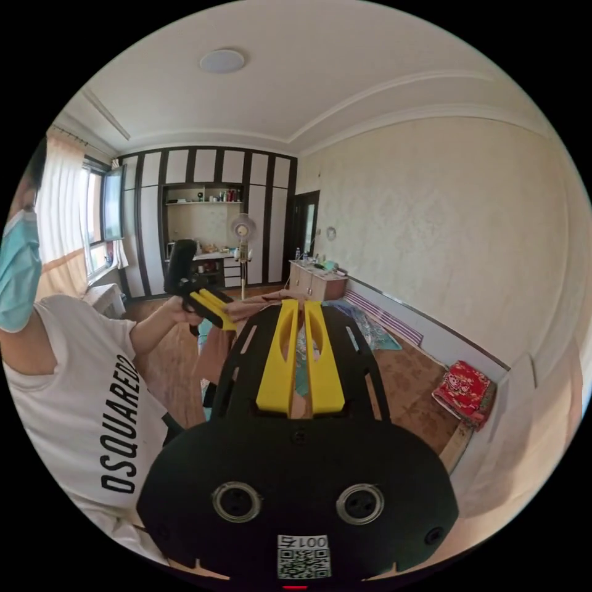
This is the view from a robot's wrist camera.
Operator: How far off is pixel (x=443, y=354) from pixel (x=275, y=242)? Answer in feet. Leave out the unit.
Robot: 14.4
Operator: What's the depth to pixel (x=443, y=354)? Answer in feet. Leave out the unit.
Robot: 5.0
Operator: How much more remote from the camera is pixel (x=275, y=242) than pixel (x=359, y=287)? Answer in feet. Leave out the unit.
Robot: 6.0
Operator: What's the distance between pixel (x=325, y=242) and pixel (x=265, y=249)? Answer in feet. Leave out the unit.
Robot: 6.0
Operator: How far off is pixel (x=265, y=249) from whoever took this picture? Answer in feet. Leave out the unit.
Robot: 14.8
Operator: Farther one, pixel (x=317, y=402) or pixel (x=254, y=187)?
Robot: pixel (x=254, y=187)
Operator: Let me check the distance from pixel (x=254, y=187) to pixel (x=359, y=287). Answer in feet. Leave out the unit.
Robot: 11.6
